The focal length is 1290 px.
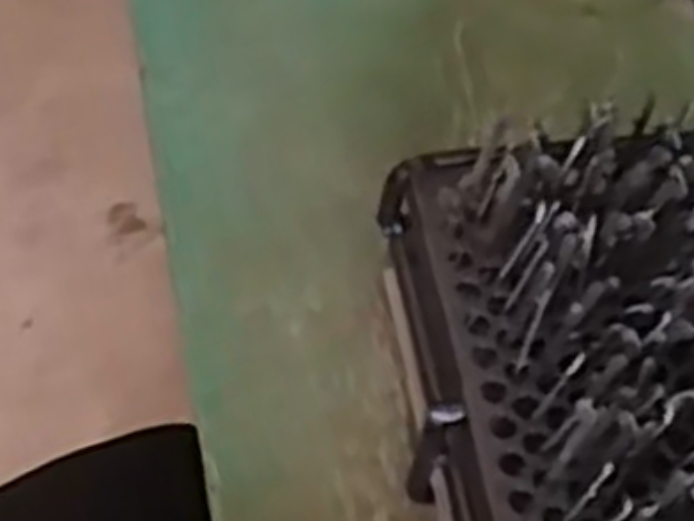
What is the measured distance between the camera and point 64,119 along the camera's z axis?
4.055 feet

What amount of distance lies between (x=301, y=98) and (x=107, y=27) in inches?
28.98

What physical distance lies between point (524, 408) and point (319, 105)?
0.209m

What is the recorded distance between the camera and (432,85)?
57.2 centimetres

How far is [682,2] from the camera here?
609 mm

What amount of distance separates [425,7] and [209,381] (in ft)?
0.705

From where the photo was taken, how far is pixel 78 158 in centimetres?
123.5

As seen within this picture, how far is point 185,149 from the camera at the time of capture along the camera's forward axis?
21.27 inches

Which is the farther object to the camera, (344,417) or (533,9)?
(533,9)

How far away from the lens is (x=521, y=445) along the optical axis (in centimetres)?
39.1

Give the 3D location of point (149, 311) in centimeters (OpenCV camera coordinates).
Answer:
(-18.0, 4.6, 117.6)

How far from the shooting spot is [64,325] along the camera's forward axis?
45.96 inches

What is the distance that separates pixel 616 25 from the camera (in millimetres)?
600

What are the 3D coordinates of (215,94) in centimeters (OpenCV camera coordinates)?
(-5.7, -7.2, 55.6)

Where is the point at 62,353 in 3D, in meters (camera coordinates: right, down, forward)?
(-0.256, 0.084, 1.163)

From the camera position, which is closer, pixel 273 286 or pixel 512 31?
pixel 273 286

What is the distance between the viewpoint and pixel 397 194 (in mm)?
457

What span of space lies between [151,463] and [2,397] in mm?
600

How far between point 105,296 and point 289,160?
0.670 m

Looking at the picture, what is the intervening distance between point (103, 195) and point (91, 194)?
1.4 centimetres

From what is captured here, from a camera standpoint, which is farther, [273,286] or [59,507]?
[59,507]
